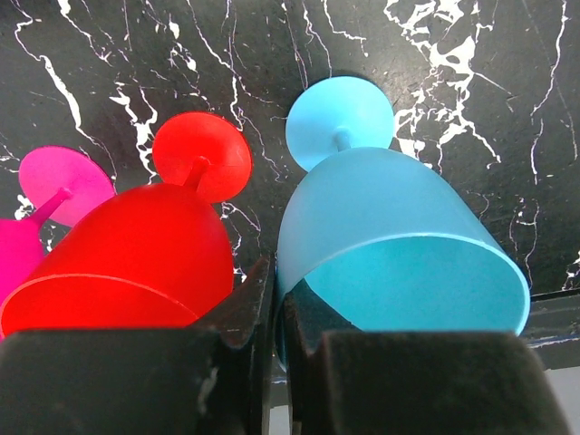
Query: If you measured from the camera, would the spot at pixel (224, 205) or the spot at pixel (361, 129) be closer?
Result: the spot at pixel (361, 129)
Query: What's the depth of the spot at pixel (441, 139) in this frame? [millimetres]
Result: 255mm
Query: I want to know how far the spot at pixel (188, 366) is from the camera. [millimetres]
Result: 33mm
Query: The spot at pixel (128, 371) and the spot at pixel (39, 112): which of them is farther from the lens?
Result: the spot at pixel (39, 112)
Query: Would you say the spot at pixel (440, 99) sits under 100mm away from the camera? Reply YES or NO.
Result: NO
